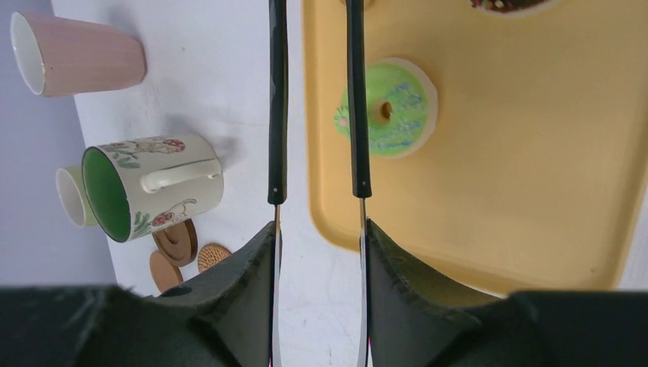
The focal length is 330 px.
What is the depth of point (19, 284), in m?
0.61
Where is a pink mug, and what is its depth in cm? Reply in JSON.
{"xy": [77, 56], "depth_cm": 35.0}
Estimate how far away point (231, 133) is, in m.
0.36
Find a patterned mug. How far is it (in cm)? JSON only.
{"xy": [151, 176], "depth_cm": 30.2}
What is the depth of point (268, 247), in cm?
10.6
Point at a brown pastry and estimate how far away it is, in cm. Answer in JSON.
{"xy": [215, 252], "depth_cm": 43.4}
